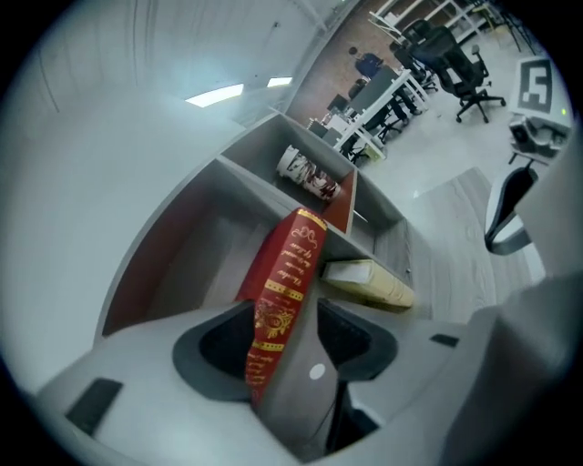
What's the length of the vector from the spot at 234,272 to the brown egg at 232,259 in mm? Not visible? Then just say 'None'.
None

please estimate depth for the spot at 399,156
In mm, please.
1599mm

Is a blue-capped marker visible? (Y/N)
N

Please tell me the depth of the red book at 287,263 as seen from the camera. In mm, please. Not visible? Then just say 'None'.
144mm

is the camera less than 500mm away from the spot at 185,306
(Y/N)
Y

